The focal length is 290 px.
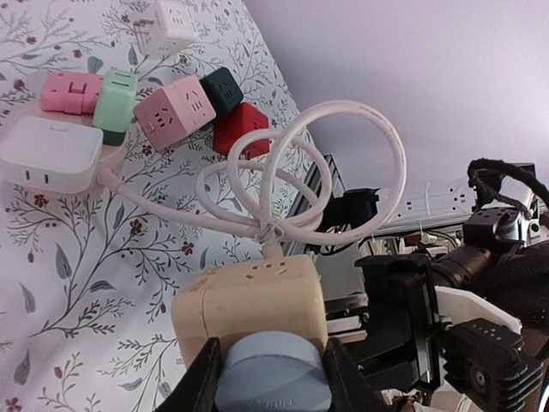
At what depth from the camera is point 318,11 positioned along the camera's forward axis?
0.563 m

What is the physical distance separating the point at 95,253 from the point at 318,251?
0.449 meters

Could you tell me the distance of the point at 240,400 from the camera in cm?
6.9

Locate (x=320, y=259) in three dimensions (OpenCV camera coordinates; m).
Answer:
(0.103, 0.122, 0.610)

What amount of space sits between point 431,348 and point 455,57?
0.652 meters

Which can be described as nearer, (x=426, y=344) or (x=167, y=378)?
(x=426, y=344)

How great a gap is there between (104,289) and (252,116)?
0.286 meters

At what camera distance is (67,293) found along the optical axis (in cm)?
20.2

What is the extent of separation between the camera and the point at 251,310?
9.5cm

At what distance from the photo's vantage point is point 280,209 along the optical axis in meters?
0.522

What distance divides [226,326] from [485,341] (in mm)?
111

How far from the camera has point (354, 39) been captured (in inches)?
22.99

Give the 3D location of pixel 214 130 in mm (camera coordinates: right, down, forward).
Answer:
(-82, -103, 406)

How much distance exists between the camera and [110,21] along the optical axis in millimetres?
272

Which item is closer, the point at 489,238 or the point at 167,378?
the point at 489,238

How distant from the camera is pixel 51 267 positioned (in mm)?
195

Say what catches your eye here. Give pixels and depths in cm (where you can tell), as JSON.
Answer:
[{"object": "white cable", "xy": [343, 171]}, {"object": "cream cube socket", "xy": [250, 300], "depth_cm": 9.6}]

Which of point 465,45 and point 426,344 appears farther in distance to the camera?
point 465,45
